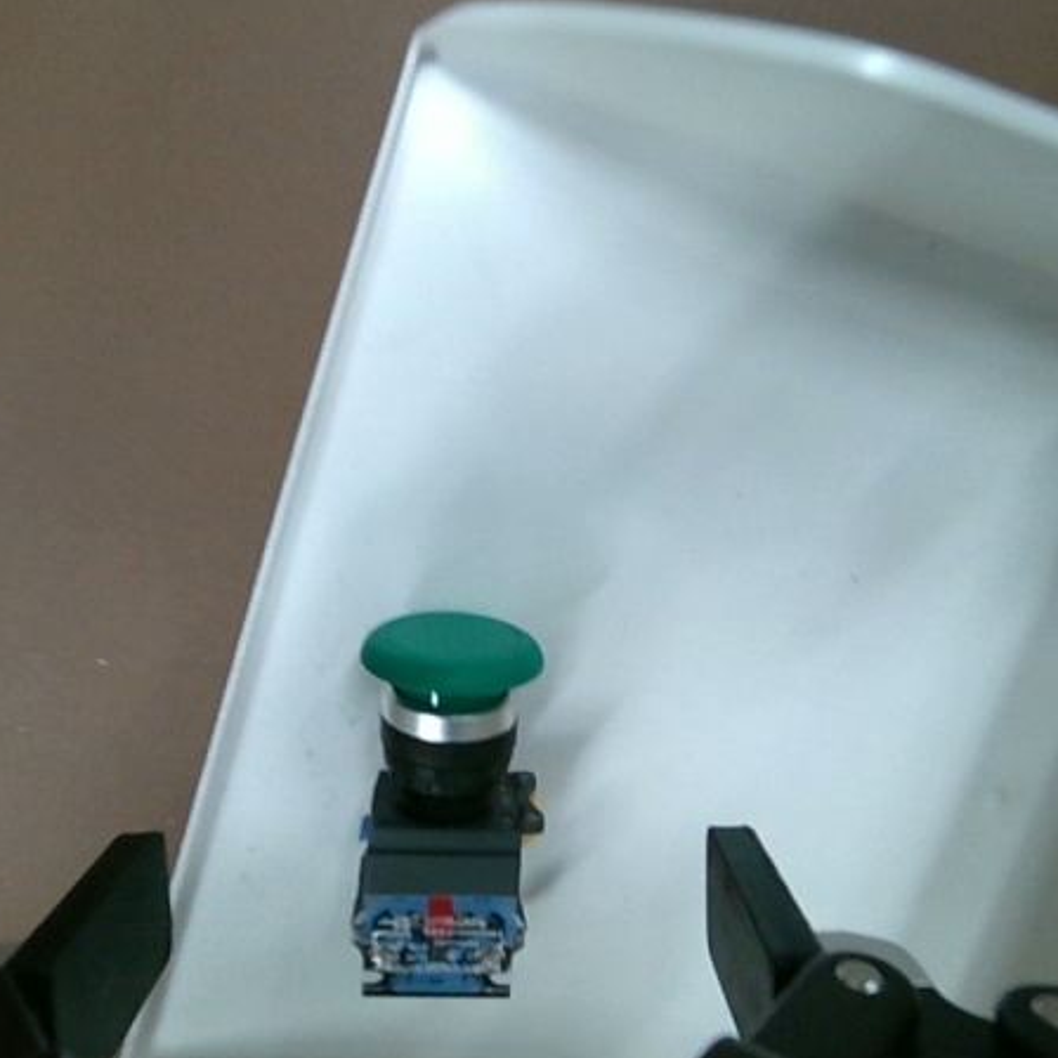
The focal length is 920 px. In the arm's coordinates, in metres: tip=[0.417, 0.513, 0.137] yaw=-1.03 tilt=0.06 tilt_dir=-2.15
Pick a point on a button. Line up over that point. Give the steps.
Button: pixel (447, 754)
Spot straight below the gripper: (439, 783)
Gap right in the picture ≈ 0.002 m
Gap up in the picture ≈ 0.007 m
Picture right, in the arm's axes = (cos(yaw), sin(yaw)) = (cos(-1.03), sin(-1.03)) = (0.515, -0.857)
Picture up, in the arm's axes = (-sin(yaw), cos(yaw)) = (0.857, 0.515)
Move = gap right × picture right + gap up × picture up = 0.002 × (0.515, -0.857) + 0.007 × (0.857, 0.515) = (0.007, 0.002) m
Goal = tip + move = (0.417, 0.513) + (0.007, 0.002) = (0.424, 0.515) m
Length of the move = √(0.007² + 0.002²) = 0.007 m
Lined up already (within 0.02 m)? 0.007 < 0.02, so yes
